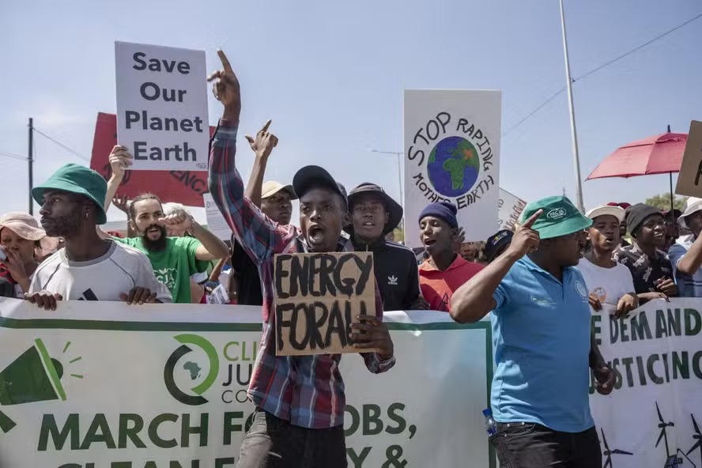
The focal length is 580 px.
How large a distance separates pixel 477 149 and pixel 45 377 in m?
3.56

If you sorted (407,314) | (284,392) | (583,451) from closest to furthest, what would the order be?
(284,392) < (583,451) < (407,314)

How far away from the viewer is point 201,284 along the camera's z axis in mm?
4676

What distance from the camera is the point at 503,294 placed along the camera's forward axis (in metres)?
2.71

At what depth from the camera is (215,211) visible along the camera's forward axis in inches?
229

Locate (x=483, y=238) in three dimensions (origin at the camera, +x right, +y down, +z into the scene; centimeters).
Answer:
(110, 4, 481)

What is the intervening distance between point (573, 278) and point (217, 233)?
11.5 feet

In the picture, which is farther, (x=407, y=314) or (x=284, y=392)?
(x=407, y=314)

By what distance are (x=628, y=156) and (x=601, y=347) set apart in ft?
14.8

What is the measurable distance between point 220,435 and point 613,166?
6342 mm

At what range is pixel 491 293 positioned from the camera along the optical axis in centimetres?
251

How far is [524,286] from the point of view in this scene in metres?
2.74

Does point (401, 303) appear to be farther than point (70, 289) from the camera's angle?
Yes

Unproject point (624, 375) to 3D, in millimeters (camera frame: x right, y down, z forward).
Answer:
(1850, 958, 3930)

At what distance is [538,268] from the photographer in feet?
9.23

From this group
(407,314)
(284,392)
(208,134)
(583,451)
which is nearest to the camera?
(284,392)

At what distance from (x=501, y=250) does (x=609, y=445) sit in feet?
5.28

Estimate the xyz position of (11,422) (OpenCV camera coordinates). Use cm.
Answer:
(-164, 91, 281)

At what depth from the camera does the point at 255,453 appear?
222cm

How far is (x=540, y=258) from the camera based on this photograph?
9.37ft

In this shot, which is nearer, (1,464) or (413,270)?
(1,464)

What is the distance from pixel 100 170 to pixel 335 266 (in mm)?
5063

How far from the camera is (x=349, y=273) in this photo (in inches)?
90.4
